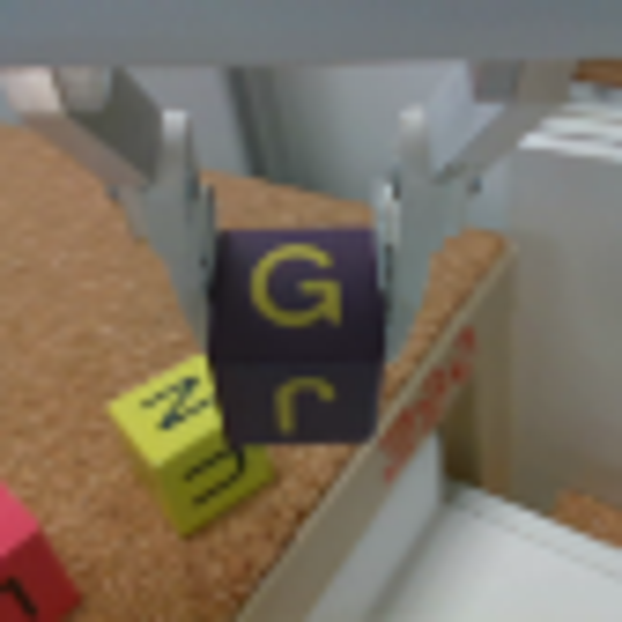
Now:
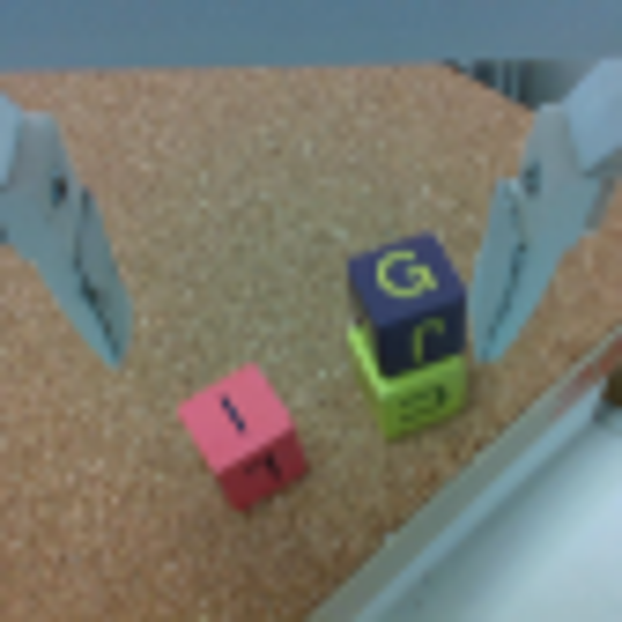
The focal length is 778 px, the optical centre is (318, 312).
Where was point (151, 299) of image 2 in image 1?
out of view
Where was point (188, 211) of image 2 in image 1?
out of view
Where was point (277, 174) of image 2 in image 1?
[27, 288]
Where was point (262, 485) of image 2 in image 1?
out of view
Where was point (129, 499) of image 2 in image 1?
out of view
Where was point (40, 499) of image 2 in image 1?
out of view
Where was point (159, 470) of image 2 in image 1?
out of view
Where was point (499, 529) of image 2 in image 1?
out of view
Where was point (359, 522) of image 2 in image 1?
out of view
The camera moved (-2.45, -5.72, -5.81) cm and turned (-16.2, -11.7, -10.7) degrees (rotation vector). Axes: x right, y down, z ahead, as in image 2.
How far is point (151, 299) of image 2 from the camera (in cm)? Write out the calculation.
Same point in image 1: out of view, so can't triangulate
Depth by eye ≈ 37.7 cm
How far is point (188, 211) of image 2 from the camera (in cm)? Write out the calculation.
Same point in image 1: out of view, so can't triangulate
Depth by eye ≈ 41.1 cm
